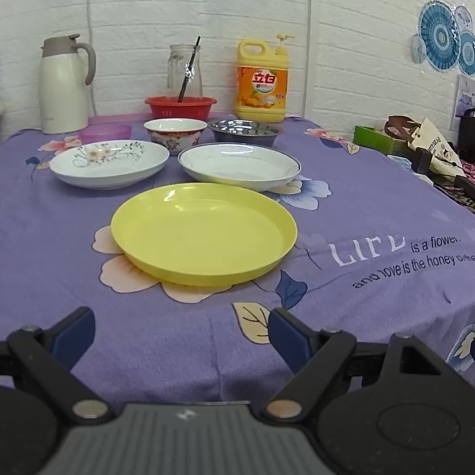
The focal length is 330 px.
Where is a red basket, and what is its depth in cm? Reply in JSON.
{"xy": [181, 107], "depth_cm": 74.0}
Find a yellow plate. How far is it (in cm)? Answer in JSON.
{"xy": [203, 233], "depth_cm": 33.2}
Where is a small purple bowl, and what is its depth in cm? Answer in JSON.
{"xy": [106, 133], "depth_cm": 55.1}
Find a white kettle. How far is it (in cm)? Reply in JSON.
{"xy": [64, 86], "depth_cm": 71.3}
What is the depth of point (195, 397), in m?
0.180
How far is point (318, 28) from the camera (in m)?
0.846
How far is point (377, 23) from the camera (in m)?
0.847
